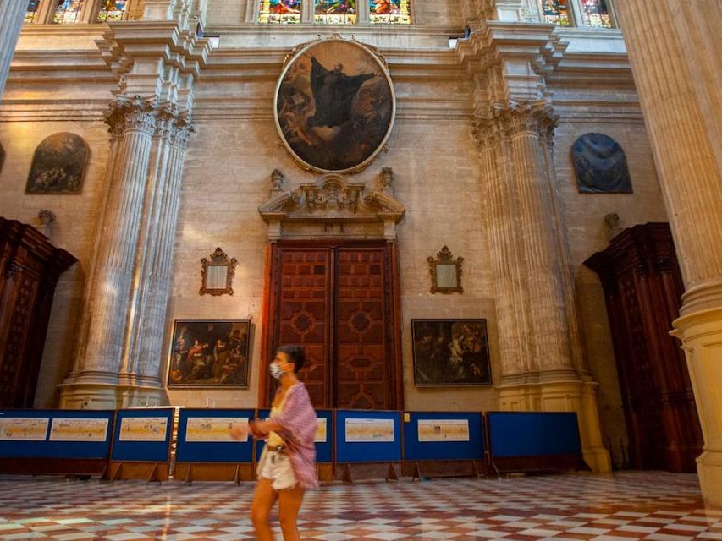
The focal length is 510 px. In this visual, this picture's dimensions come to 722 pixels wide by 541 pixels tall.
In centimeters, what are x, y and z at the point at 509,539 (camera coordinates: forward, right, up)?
(344, 103, -186)

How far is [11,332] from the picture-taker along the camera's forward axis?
10033 millimetres

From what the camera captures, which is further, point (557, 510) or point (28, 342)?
point (28, 342)

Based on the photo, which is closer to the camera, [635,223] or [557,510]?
[557,510]

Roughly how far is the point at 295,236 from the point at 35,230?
17.8ft

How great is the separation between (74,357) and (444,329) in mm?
8101

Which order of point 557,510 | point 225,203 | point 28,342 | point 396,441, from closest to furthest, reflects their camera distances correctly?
point 557,510 → point 396,441 → point 28,342 → point 225,203

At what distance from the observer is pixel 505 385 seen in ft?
35.4

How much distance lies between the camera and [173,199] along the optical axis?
1249cm

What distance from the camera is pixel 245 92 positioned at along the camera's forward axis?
1408cm

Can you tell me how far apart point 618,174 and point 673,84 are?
7.79 meters

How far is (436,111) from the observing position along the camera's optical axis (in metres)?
13.8

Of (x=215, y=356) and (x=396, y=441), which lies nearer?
(x=396, y=441)

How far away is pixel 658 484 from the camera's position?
6639mm

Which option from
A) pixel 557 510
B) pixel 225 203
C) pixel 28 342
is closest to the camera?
pixel 557 510

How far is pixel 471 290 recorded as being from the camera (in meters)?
12.0

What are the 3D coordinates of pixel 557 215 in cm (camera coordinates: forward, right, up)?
(1175, 457, 128)

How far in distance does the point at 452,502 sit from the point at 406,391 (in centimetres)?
581

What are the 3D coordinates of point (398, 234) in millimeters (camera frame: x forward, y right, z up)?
(12542, 931, 879)

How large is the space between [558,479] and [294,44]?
12.8 metres

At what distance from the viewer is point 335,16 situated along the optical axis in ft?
50.8

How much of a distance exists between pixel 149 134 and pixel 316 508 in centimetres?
1037

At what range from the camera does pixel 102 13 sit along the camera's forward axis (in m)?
15.5
